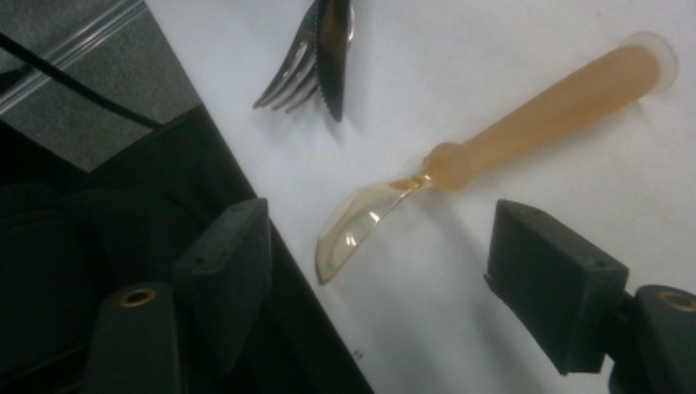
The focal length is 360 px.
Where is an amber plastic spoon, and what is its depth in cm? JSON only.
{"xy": [494, 138], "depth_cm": 11.3}
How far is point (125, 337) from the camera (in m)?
0.055
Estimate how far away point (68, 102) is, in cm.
98.6
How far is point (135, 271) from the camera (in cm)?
17.4
